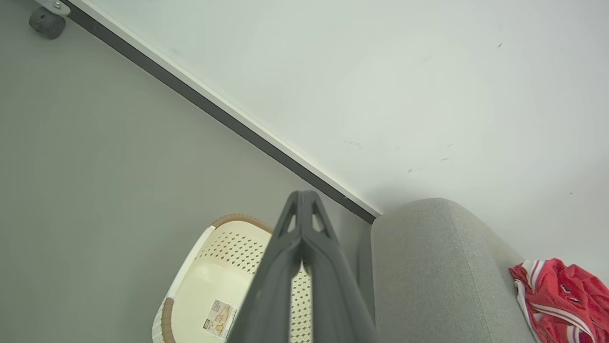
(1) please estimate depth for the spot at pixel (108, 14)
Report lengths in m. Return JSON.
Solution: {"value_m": 0.60}
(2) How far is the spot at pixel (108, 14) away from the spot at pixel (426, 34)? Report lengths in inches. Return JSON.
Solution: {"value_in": 28}
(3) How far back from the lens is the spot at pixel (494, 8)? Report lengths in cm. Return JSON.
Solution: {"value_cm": 51}
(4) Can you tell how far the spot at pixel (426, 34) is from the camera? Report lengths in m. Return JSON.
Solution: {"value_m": 0.55}
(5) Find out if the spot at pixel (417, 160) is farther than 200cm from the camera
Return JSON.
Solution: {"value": false}
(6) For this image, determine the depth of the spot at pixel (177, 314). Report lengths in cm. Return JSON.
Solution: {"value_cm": 42}
